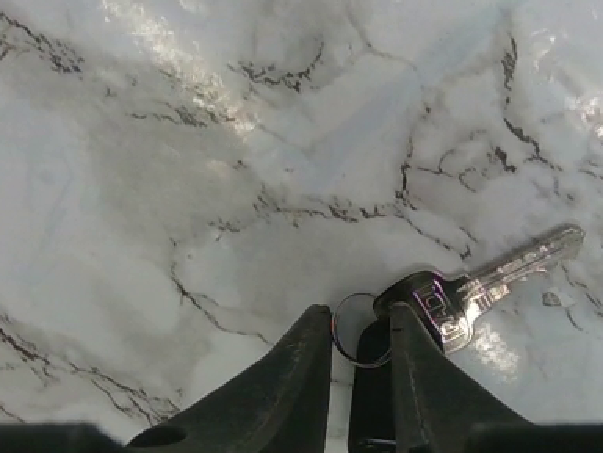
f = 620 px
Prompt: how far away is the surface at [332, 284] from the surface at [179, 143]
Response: 0.049 metres

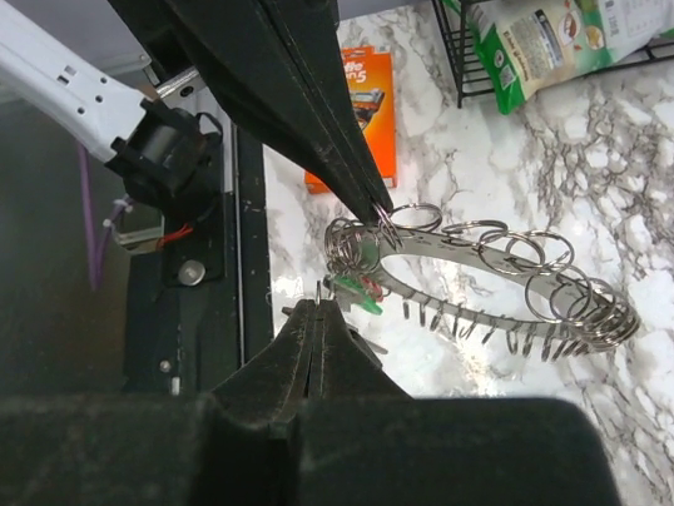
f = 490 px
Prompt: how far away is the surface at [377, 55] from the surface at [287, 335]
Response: 0.557 metres

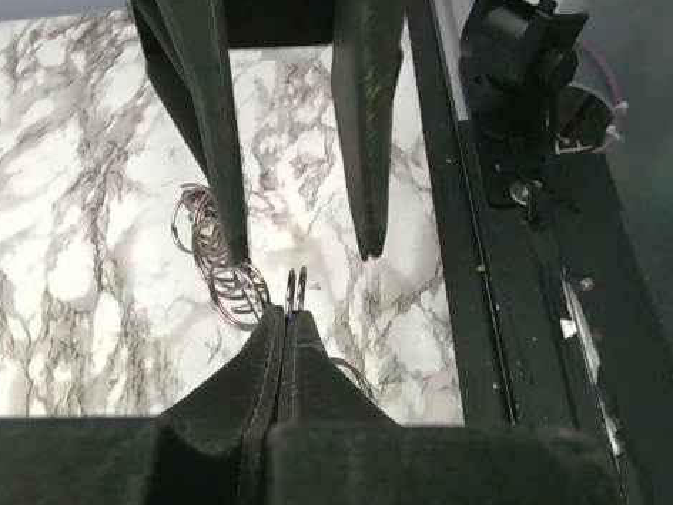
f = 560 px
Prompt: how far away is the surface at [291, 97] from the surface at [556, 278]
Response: 0.326 metres

